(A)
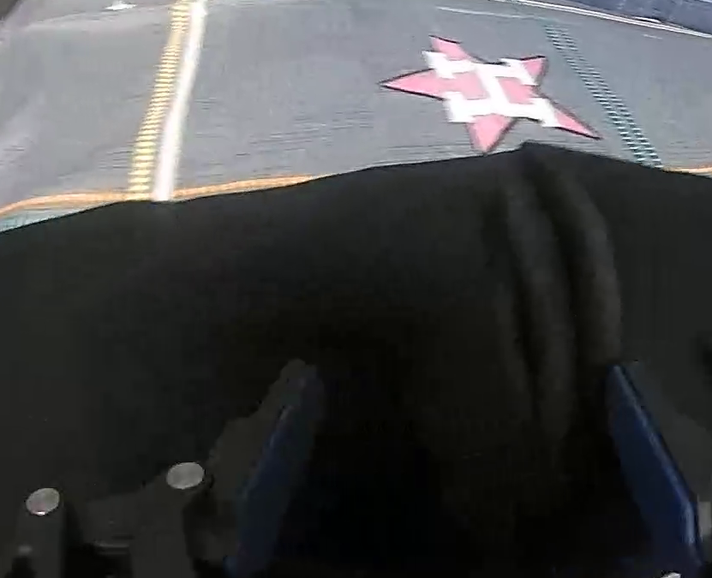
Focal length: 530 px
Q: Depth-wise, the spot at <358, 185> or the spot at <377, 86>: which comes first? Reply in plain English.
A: Pretty sure it's the spot at <358, 185>.
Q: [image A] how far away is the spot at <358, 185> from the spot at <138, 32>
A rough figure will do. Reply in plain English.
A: It's about 0.19 metres.
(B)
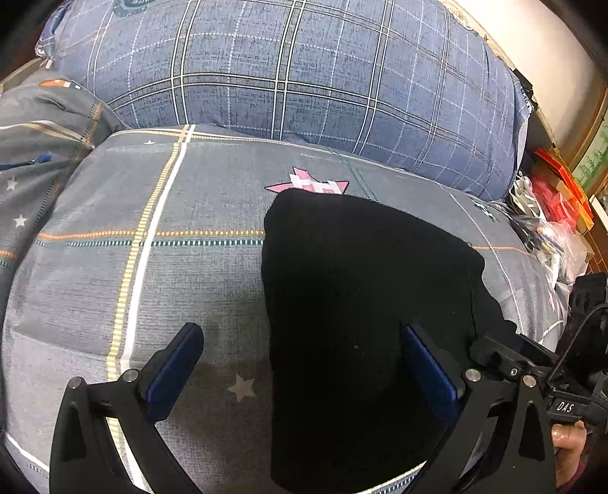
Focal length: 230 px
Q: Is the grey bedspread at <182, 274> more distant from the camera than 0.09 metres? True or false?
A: true
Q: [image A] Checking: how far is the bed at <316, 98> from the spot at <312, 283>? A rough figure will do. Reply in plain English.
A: That's roughly 0.12 metres.
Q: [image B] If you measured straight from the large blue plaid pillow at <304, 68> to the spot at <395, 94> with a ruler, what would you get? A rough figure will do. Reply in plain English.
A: 0.17 metres
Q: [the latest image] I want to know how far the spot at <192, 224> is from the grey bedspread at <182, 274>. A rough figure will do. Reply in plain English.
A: Looks like 0.05 metres.
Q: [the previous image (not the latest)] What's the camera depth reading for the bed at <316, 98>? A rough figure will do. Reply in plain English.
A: 0.24 metres, roughly.
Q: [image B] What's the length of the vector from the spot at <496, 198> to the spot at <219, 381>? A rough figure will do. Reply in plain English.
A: roughly 0.88 metres
